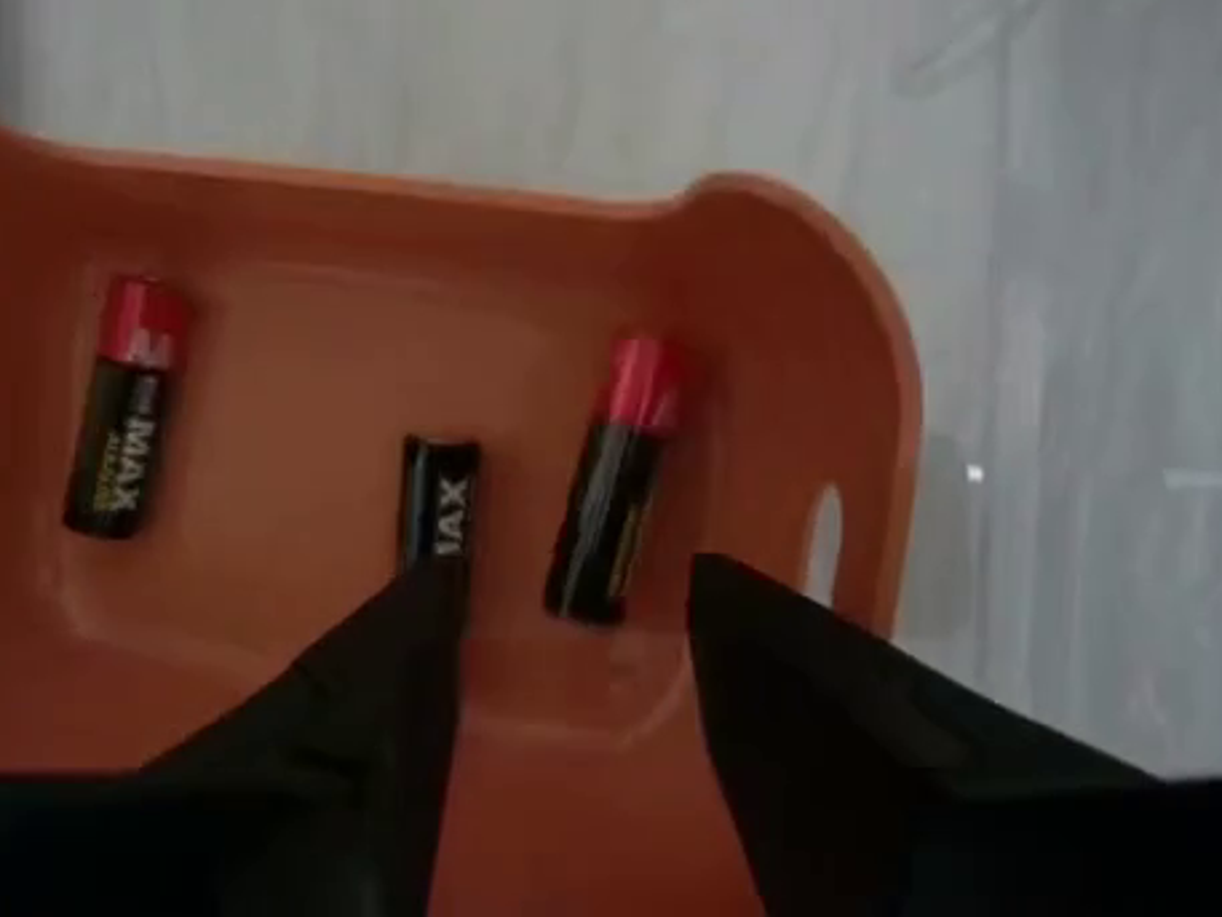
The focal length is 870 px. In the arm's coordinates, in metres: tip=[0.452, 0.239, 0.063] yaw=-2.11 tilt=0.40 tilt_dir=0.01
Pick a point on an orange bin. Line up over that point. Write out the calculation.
Orange bin: at (295, 183)
Going straight down, the gripper lands at: (593, 558)
Offset right in the image ~ -0.042 m
Offset up in the image ~ 0.058 m
Image right, in the arm's axes = (cos(yaw), sin(yaw)) = (cos(-2.11), sin(-2.11)) = (-0.513, -0.858)
Image up, in the arm's axes = (-sin(yaw), cos(yaw)) = (0.858, -0.513)
Move = offset right * image right + offset up * image up = -0.042 * (-0.513, -0.858) + 0.058 * (0.858, -0.513) = (0.071, 0.006) m
Target = tip + move = (0.452, 0.239) + (0.071, 0.006) = (0.523, 0.245) m
Distance to move = sqrt(0.071**2 + 0.006**2) = 0.071 m
Already lined up (within 0.02 m)? 0.071 >= 0.02, so no
